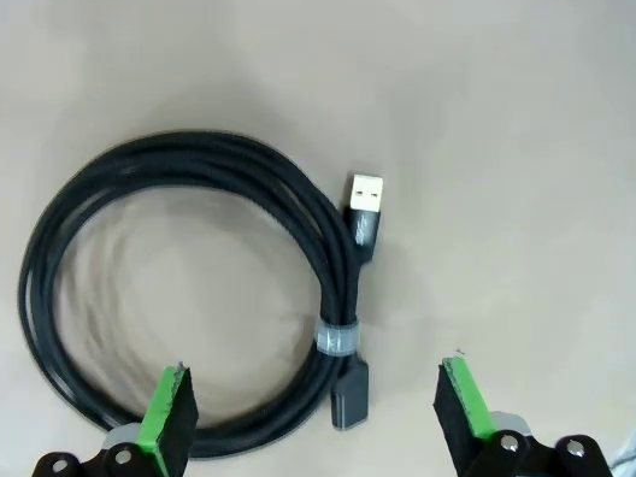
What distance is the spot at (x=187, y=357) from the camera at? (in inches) 7.3 in
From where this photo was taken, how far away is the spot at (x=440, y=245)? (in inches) 7.0 in
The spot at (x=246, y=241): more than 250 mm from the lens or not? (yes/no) no
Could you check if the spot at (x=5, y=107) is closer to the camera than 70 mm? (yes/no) no
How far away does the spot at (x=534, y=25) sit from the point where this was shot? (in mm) 156 mm
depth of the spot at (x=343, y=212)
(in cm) 17.3 cm
